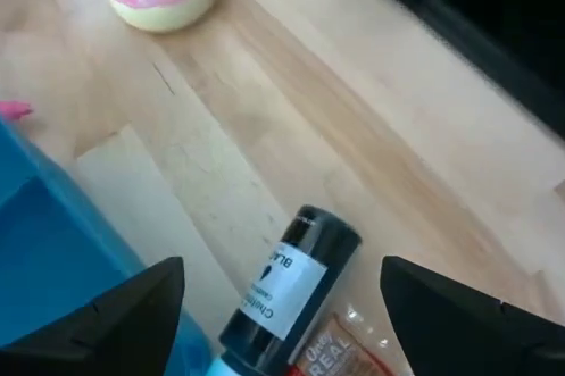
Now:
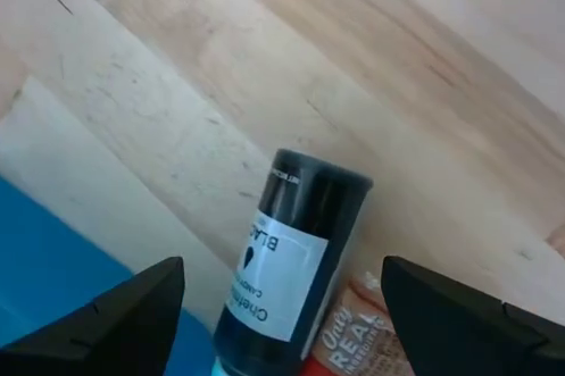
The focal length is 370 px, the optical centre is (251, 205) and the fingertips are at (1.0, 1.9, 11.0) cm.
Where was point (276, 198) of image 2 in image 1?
[295, 234]
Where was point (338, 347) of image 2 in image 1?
[317, 360]
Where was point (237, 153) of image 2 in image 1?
[266, 209]
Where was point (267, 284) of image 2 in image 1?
[277, 291]
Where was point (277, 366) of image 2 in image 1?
[272, 360]
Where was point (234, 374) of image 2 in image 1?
[235, 363]
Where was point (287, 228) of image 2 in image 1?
[299, 253]
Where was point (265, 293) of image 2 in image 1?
[274, 297]
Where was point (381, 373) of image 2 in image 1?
out of view
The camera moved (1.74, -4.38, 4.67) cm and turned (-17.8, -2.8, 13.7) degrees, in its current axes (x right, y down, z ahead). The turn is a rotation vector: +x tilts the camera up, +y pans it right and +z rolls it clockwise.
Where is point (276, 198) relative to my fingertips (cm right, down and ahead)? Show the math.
Same point in image 1: (295, 234)
Lens distortion: small
Corrected for the turn = (295, 234) rotated by (17.8, 2.8, -13.7) degrees = (307, 104)
Shift in y = 104 - 198 = -94 px
Pixels from centre = 104 - 205 = -101 px
Depth = (focal length · move down - pixels from centre · move ahead) / shift = (370 · (-4.38) - (-101) · 4.67) / (-94) = (-1620.6 - (-471.67)) / (-94) = -1148.93 / (-94) = 12.2 cm
Right of the camera = (x - centre x) · depth / focal length = (276 - 251) · 12.2 / 370 = 0.8 cm
Down from the camera = (y - centre y) · depth / focal length = (198 - 205) · 12.2 / 370 = -0.2 cm
Offset = (right, down, depth) - fingertips = (0.8, -0.2, 12.2) - (1.0, 1.9, 11.0) = (-0.2, -2.1, 1.2) cm
Would closing now pinch that exact spot? no
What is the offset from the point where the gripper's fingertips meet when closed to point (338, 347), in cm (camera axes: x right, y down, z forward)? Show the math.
Same point in image 1: (317, 360)
Lens distortion: small
Corrected for the turn = (317, 360) rotated by (17.8, 2.8, -13.7) degrees = (350, 218)
Shift in y = 218 - 347 = -129 px
Pixels from centre = 218 - 205 = 13 px
Depth = (focal length · move down - pixels from centre · move ahead) / shift = (370 · (-4.38) - 13 · 4.67) / (-129) = (-1620.6 - 60.71) / (-129) = -1681.31 / (-129) = 13.0 cm
Right of the camera = (x - centre x) · depth / focal length = (338 - 251) · 13.0 / 370 = 3.1 cm
Down from the camera = (y - centre y) · depth / focal length = (347 - 205) · 13.0 / 370 = 5.0 cm
Offset = (right, down, depth) - fingertips = (3.1, 5.0, 13.0) - (1.0, 1.9, 11.0) = (2.1, 3.1, 2.0) cm
Would closing now pinch that exact spot? no
